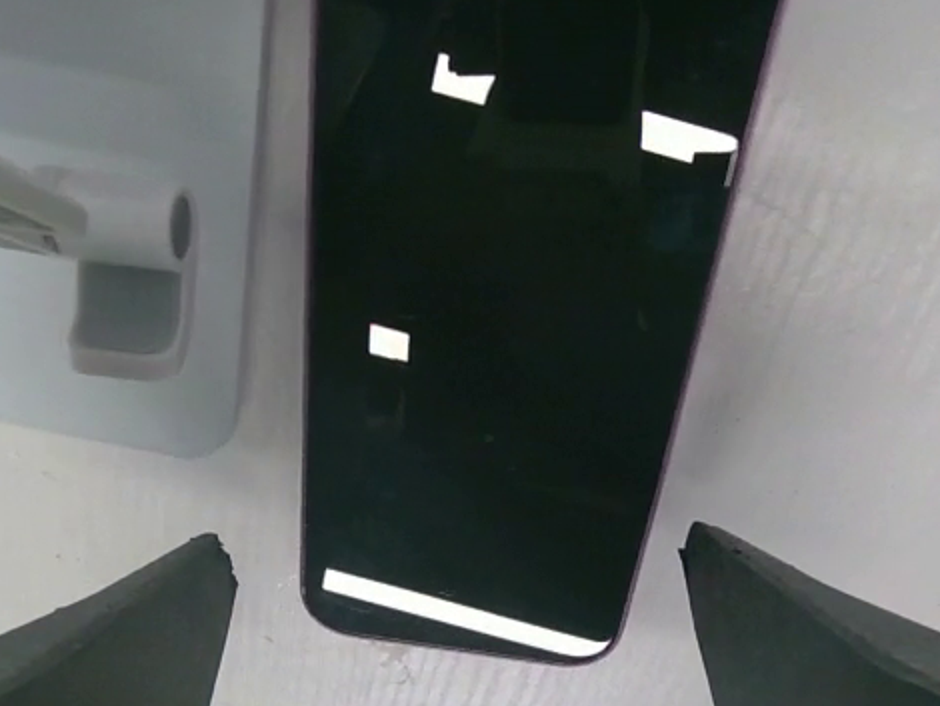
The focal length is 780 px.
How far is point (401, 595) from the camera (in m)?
0.17
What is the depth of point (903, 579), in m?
0.17
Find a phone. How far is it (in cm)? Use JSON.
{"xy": [531, 123], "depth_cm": 12.6}
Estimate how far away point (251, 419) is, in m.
0.16
